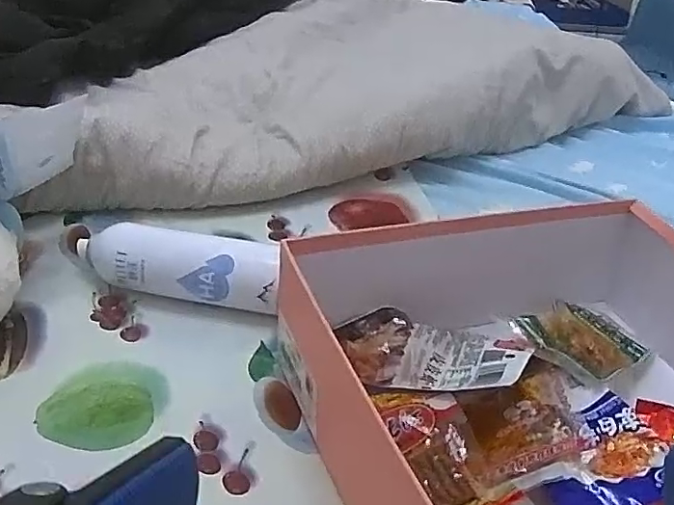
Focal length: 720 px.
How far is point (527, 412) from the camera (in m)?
0.511
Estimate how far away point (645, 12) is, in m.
1.978
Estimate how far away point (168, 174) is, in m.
0.683
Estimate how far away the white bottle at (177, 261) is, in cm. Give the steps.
True span ~ 5.8 cm
Endpoints: (172, 297), (182, 230)
Span in the image = sqrt((182 - 172)**2 + (297 - 230)**2) = 68 px
Distance = focal length * true span / span in the image = 720 * 5.8 / 68 = 61.4 cm
